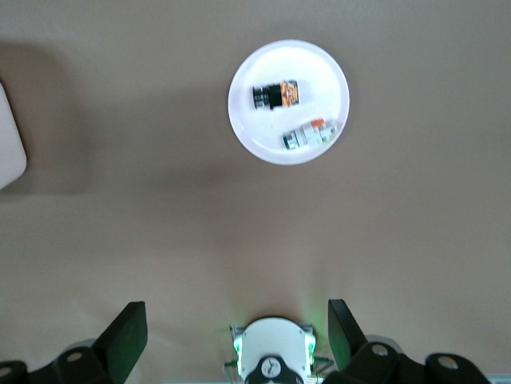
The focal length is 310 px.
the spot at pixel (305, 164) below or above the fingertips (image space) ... above
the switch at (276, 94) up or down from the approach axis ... up
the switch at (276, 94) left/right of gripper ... right
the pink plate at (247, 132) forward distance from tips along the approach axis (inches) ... 14.0
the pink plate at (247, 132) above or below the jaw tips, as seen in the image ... above
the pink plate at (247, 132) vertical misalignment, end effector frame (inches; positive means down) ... -4.7
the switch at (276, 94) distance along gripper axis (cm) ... 31.4
